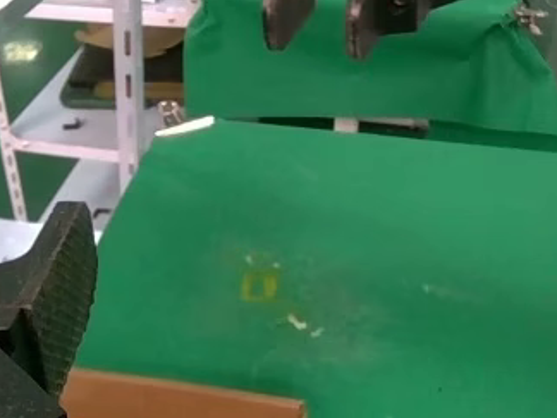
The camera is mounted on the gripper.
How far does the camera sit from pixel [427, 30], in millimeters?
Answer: The depth is 1299 millimeters.
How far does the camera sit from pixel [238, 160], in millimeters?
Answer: The depth is 824 millimeters.
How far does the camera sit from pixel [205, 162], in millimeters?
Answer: The depth is 818 millimeters.
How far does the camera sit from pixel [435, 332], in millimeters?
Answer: The depth is 637 millimeters.
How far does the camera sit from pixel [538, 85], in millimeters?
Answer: The depth is 1295 millimeters.
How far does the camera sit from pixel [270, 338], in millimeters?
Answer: The depth is 622 millimeters.
